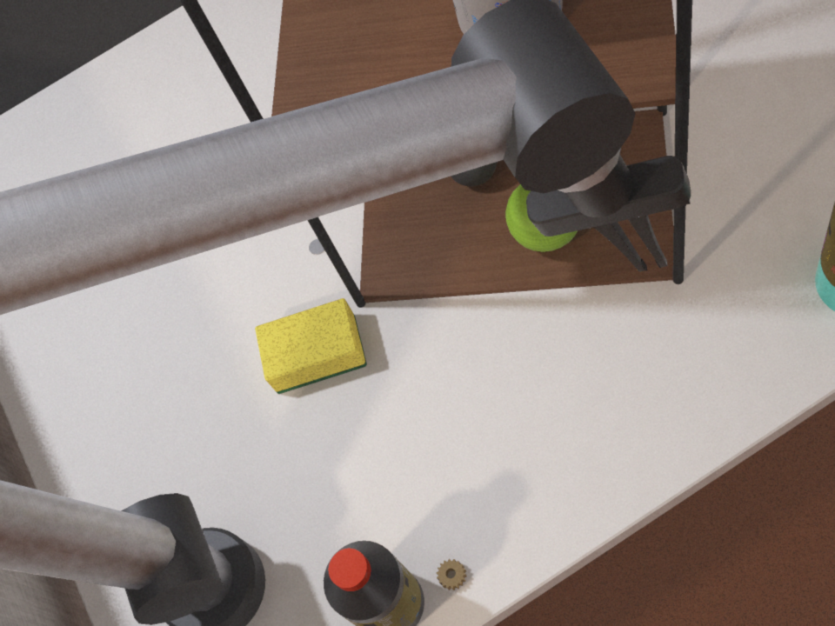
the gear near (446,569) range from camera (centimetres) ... 93.1
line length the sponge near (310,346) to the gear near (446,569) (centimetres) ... 24.6
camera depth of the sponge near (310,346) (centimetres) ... 102.0
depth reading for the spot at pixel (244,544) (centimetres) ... 95.5
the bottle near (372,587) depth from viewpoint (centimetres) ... 82.7
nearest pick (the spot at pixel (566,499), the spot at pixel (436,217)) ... spot at pixel (566,499)
